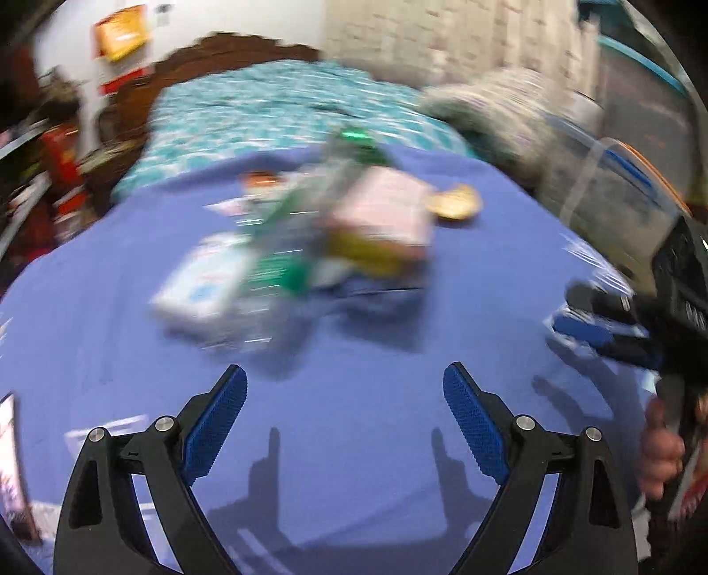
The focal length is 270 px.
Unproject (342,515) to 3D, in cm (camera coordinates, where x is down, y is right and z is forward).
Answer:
(11.8, -0.2, 11.1)

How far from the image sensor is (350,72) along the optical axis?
1.42 metres

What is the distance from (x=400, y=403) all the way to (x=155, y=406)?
6.54 inches

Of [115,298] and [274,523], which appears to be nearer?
[274,523]

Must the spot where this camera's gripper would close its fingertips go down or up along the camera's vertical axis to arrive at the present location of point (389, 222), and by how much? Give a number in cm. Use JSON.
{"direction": "up", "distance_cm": 7.9}

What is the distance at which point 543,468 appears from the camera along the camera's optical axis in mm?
46

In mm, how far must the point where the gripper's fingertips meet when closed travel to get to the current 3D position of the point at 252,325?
59

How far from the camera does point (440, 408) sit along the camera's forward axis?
0.16 meters

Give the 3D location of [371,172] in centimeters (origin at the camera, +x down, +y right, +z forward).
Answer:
(-9.3, 1.9, 18.9)

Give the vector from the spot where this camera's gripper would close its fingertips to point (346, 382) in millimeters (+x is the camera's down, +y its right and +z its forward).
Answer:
(20, 0, 37)

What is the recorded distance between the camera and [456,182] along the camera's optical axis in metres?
0.41

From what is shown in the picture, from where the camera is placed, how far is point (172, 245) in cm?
26.6

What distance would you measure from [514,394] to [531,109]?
0.75 metres

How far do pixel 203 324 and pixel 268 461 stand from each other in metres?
0.10

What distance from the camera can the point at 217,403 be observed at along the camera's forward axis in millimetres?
82

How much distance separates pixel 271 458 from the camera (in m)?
0.13

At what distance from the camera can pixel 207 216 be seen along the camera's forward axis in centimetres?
31.2

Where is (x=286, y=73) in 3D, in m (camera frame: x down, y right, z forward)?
(-1.562, -0.424, 1.384)

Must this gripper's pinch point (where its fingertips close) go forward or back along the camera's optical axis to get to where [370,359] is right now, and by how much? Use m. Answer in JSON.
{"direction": "forward", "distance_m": 0.050}

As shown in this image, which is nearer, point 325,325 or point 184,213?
point 325,325

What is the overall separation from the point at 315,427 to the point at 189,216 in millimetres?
319

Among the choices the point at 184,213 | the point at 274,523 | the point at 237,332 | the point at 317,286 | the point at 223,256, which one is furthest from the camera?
the point at 184,213

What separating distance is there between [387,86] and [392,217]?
1.66 m

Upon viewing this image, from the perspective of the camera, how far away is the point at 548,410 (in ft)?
0.49

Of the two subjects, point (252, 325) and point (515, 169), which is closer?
point (252, 325)

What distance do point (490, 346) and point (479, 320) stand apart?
2.6cm

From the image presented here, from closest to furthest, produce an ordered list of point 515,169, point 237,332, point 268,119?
1. point 237,332
2. point 515,169
3. point 268,119
